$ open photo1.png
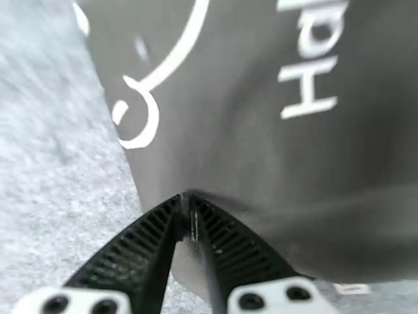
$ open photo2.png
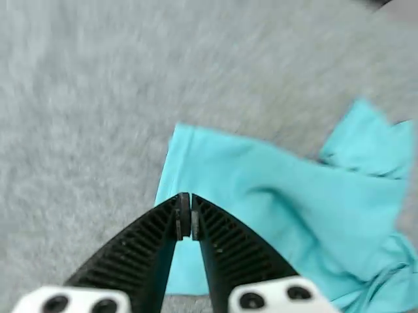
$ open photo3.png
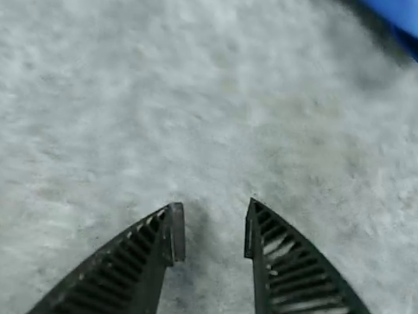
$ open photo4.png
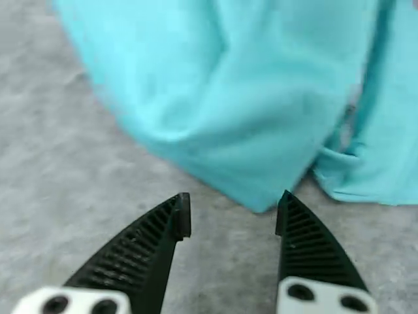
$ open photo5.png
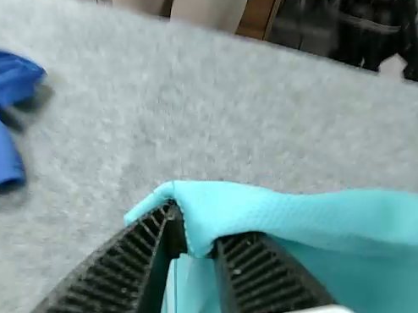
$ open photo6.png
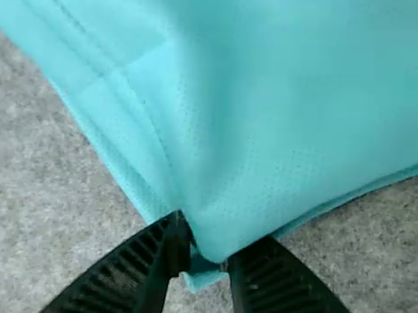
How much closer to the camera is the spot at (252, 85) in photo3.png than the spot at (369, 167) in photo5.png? 267 mm
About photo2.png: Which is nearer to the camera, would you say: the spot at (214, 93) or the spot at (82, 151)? The spot at (82, 151)
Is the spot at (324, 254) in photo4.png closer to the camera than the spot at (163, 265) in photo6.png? Yes
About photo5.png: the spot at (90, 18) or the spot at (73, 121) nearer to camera The spot at (73, 121)
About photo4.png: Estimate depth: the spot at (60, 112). 148 mm
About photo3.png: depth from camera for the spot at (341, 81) 138 mm
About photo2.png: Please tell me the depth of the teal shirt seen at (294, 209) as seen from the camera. 290 mm
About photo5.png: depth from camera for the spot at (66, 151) 381 mm
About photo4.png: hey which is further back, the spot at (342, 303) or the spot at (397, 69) The spot at (397, 69)
